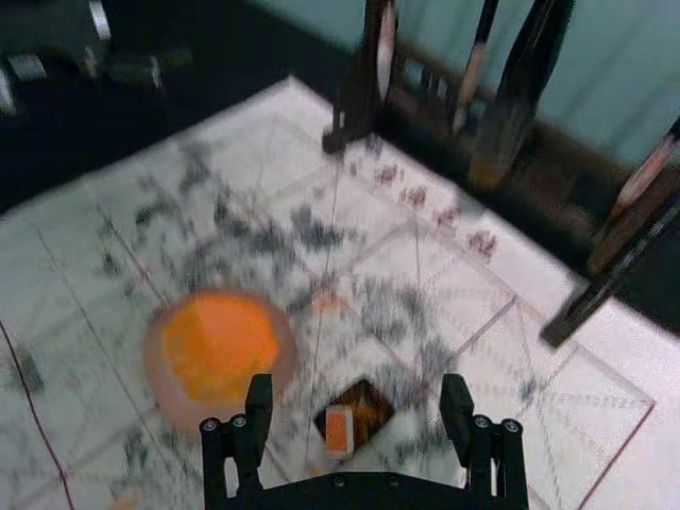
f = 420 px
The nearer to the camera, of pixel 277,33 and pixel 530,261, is pixel 530,261.
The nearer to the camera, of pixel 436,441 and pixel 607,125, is pixel 436,441.
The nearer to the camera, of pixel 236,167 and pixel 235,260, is pixel 235,260.
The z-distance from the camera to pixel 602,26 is thirty-two centimetres.
